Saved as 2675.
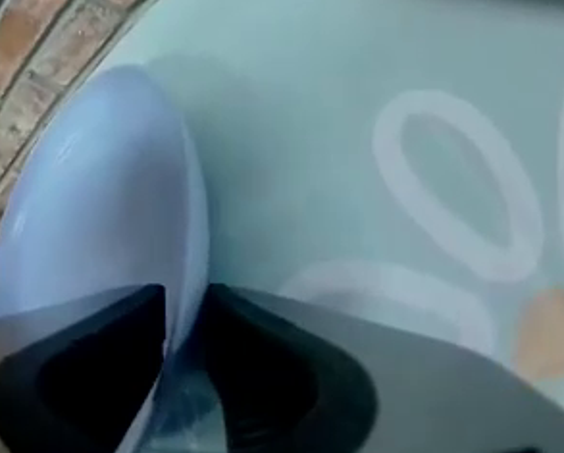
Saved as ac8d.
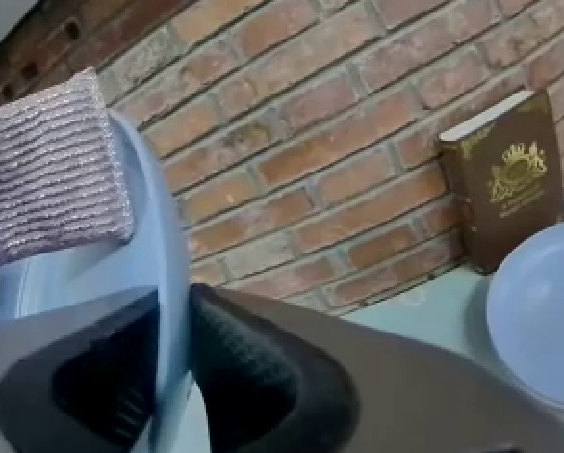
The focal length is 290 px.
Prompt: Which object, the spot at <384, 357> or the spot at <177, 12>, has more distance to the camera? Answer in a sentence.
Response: Comparing the spot at <384, 357> with the spot at <177, 12>, the object at greater depth is the spot at <177, 12>.

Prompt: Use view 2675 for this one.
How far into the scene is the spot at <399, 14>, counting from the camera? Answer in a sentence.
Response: The spot at <399, 14> appears at a camera distance of 4.1 inches.

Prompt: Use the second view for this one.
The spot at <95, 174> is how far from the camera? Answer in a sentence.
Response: Relative to the camera, the spot at <95, 174> sits at a depth of 4.6 inches.

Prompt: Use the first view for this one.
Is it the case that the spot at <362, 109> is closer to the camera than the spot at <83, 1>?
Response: Yes.

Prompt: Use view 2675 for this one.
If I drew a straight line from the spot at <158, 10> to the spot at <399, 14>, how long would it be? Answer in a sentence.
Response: Taking depth into account, the spot at <158, 10> and the spot at <399, 14> are 8.2 inches apart.

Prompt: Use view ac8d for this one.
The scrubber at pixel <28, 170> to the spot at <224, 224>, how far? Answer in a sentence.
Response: The scrubber at pixel <28, 170> and the spot at <224, 224> sit about 13.5 inches from each other.

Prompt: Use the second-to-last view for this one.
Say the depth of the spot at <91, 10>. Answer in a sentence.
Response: The spot at <91, 10> lies at roughly 7.0 inches from the camera.

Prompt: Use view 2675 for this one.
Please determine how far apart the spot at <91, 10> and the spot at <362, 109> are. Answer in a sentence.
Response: A straight line from the spot at <91, 10> to the spot at <362, 109> would be 10.3 inches long.

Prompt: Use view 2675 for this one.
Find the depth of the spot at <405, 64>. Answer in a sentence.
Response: The camera's distance to the spot at <405, 64> comes out to 4.1 inches.

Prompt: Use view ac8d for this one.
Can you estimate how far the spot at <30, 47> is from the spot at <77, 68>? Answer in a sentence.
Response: Taking depth into account, the spot at <77, 68> and the spot at <30, 47> are 4.6 inches apart.

